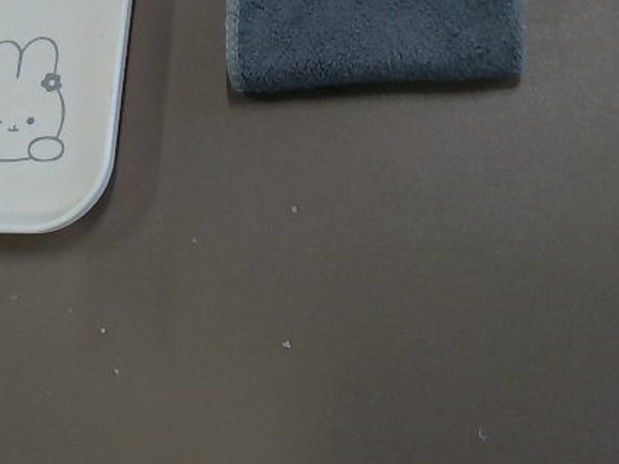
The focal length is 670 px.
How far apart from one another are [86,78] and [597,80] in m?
0.225

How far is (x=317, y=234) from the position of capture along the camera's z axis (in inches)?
11.08

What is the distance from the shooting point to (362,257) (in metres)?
0.276

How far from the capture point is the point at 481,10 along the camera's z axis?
28.0 centimetres

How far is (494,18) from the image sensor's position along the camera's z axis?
278mm

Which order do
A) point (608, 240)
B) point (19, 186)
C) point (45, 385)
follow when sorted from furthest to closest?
point (19, 186)
point (45, 385)
point (608, 240)

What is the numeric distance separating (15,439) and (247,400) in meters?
0.103

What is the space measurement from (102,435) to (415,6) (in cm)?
22.2

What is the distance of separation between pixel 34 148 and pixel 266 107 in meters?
0.113

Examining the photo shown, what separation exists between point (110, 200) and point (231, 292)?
7.2 centimetres

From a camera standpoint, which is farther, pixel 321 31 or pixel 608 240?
pixel 321 31

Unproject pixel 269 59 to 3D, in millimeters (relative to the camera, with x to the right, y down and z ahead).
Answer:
(-17, -75, 290)

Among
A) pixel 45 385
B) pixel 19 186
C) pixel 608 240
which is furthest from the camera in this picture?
pixel 19 186

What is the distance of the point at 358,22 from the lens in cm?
28.7

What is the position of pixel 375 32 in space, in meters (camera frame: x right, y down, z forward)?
(0.028, -0.084, 0.285)

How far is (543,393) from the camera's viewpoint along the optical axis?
0.837 ft

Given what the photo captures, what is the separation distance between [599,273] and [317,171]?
116 mm

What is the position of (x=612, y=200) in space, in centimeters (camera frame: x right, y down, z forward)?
(11.6, -1.2, 26.5)

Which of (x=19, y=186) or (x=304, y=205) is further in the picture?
(x=19, y=186)

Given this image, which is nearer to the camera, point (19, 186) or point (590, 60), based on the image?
point (590, 60)

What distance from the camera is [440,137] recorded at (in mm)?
281

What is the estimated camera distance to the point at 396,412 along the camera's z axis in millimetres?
262

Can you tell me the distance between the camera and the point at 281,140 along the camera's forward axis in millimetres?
293
